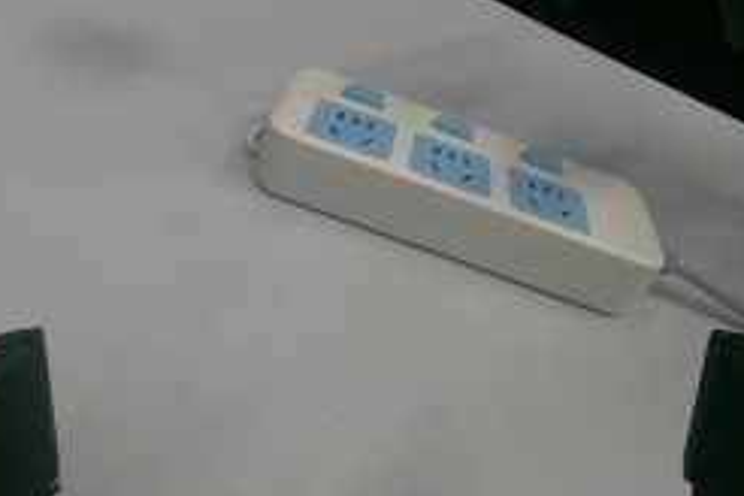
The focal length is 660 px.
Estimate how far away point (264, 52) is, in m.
0.364
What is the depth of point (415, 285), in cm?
25.2
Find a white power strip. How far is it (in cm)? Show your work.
Location: (394, 164)
Edges: (271, 121), (664, 262)
Apparent size = √((664 − 271)² + (262 − 121)²) = 418 px
Physical size ≈ 16.3 cm
Distance = focal length × physical size ÷ apparent size = 660 × 16.3 ÷ 418 = 25.7 cm
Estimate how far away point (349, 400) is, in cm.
20.2
